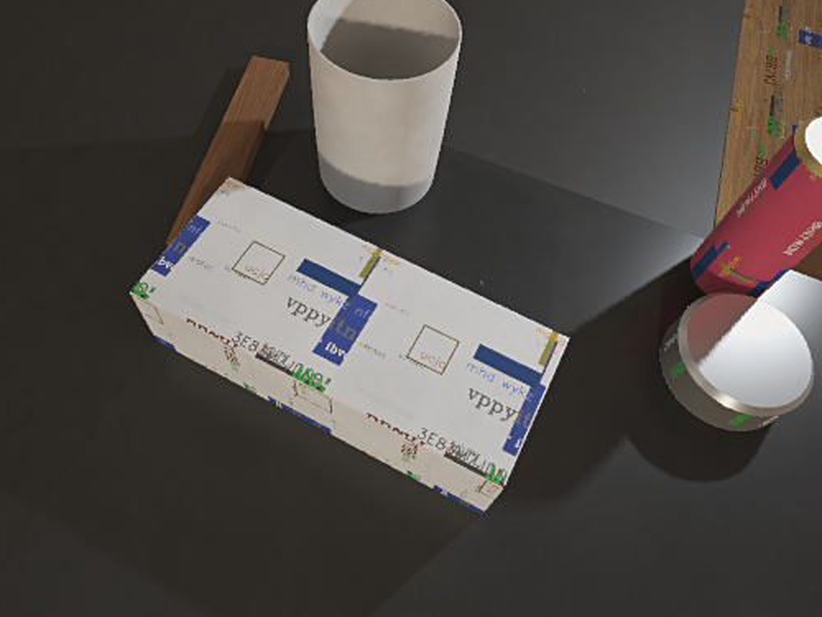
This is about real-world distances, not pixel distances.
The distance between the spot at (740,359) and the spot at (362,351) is 232 millimetres.
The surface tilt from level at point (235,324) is 0°.
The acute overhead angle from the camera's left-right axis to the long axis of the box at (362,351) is 27°.
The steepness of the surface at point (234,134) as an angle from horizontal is 0°.
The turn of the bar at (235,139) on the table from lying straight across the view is 79°.
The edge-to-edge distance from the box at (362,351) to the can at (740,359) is 80 millimetres.
